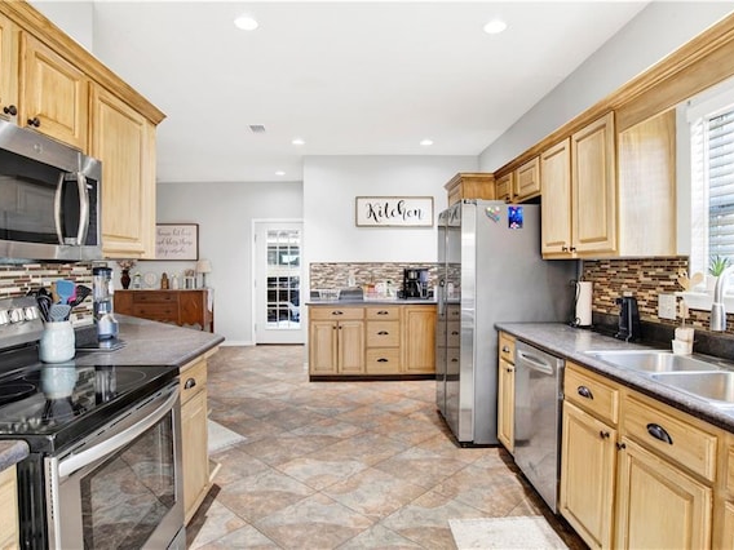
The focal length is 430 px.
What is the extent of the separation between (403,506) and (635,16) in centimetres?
304

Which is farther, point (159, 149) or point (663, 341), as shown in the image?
point (159, 149)

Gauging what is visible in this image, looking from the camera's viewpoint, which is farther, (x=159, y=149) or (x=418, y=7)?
(x=159, y=149)

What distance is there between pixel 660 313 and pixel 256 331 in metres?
5.87

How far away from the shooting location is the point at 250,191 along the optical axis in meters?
6.99

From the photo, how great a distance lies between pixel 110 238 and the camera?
199cm

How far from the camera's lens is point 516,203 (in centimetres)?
351

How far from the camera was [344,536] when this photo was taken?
209 cm

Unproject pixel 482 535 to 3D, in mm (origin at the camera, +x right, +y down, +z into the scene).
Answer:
(561, 1267, 2097)

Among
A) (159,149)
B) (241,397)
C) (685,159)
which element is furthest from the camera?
(159,149)

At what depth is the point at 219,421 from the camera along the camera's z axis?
11.8ft

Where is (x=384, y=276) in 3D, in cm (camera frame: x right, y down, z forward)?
(22, 3, 553)

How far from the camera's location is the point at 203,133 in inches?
179

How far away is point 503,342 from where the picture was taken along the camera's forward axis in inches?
117

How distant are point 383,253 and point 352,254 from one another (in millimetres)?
393

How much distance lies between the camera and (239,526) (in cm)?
215

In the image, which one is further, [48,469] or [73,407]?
[73,407]

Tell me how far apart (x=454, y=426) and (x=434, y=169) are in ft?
10.9

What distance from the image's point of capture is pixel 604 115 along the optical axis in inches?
90.3

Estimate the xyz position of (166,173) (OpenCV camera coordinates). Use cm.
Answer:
(-302, -152, 637)

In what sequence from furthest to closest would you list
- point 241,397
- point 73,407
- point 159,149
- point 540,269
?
1. point 159,149
2. point 241,397
3. point 540,269
4. point 73,407

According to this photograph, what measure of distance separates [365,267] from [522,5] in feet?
11.6

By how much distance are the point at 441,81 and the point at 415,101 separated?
42cm
